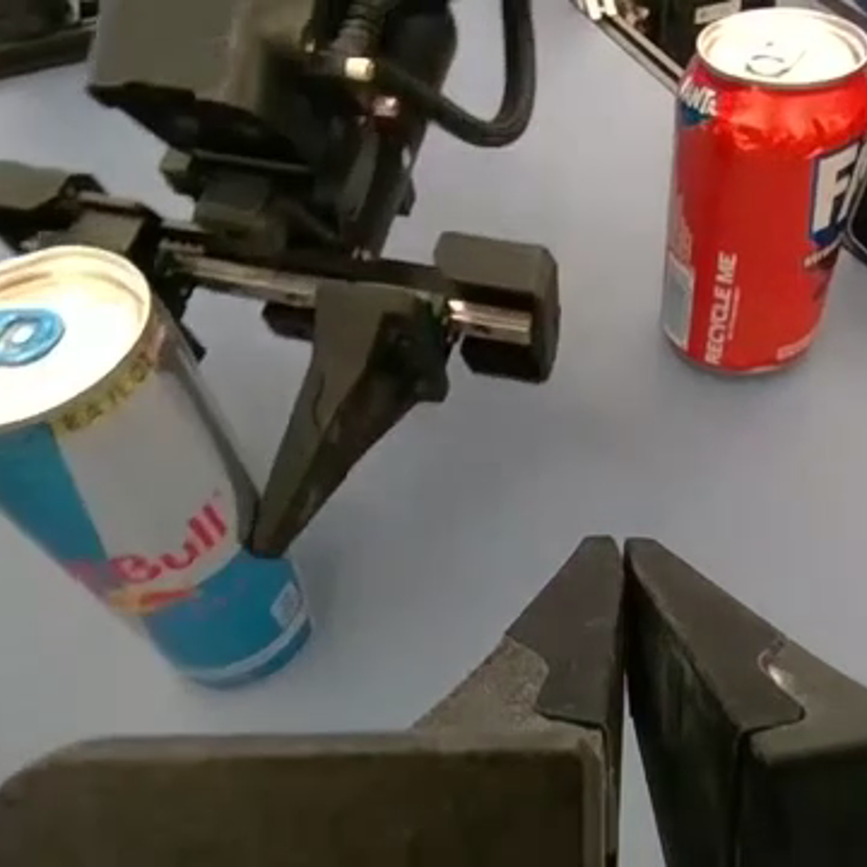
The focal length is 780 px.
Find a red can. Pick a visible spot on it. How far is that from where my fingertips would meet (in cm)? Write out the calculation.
Where the fingertips would meet: at (619, 576), depth ≈ 11.0 cm
Red can: at (776, 97), depth ≈ 23.8 cm
Forward = object depth - fingertip depth = 23.8 - 11.0 = 12.8 cm
Right of the fingertips ≈ 6.0 cm
Down from the fingertips ≈ -12.4 cm
Distance = √(forward² + right² + down²) = √(12.8² + 6.0² + (-12.4)²) = 18.8 cm
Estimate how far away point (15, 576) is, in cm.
27.5
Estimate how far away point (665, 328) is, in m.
0.328
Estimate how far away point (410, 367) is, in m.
0.239
